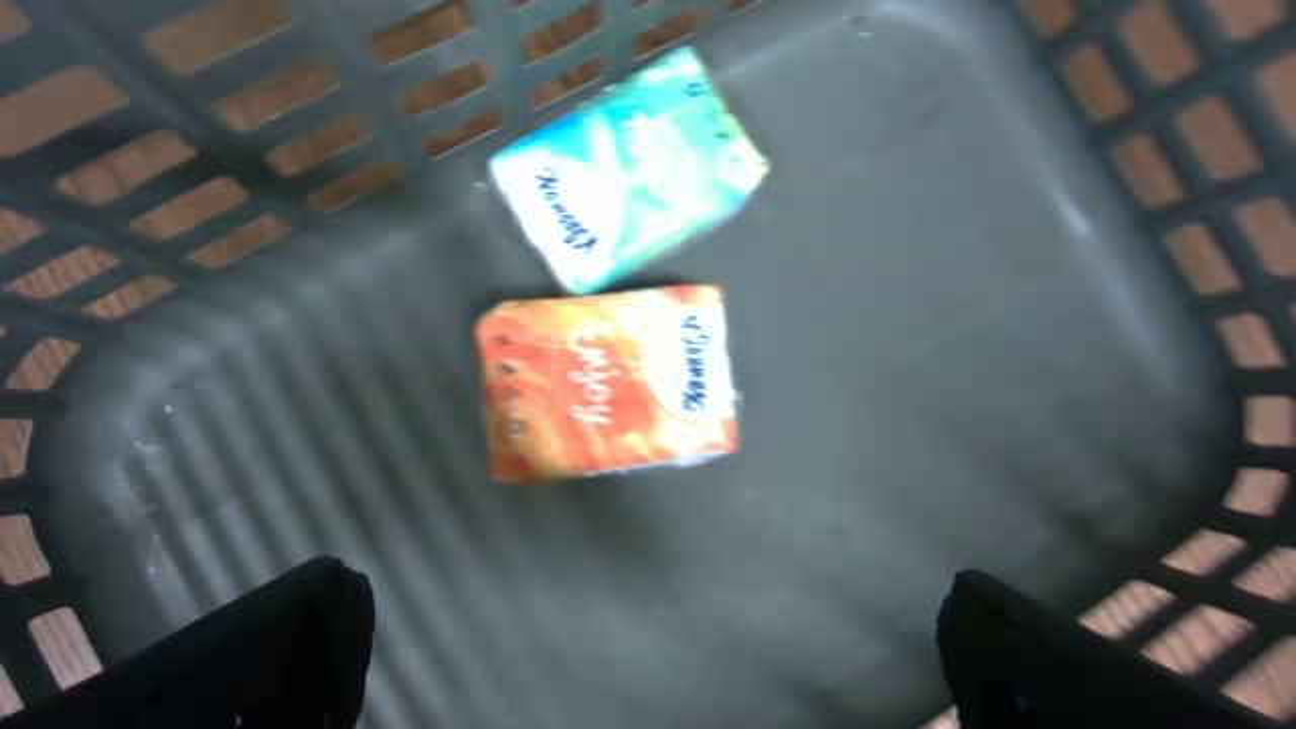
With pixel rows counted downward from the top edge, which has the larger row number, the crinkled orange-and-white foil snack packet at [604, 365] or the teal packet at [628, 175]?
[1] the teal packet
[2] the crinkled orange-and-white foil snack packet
2
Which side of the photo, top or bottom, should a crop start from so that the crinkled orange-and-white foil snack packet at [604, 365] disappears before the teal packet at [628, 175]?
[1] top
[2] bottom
2
